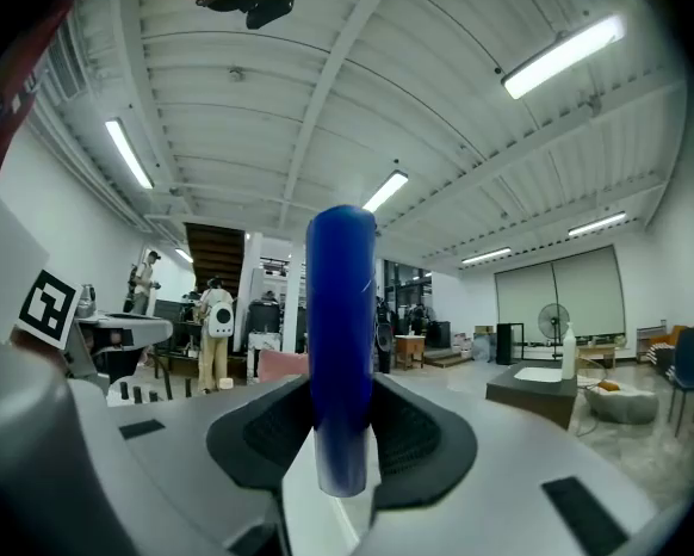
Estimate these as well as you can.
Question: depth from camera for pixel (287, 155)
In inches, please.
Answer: 71.5 in.

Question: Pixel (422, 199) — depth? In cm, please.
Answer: Around 247.9 cm.

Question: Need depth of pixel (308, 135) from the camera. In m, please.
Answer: Roughly 1.432 m.

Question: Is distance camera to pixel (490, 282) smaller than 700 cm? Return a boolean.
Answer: True

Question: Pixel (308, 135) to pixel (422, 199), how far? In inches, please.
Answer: Around 72.1 in.

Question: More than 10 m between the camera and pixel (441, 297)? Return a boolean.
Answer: False

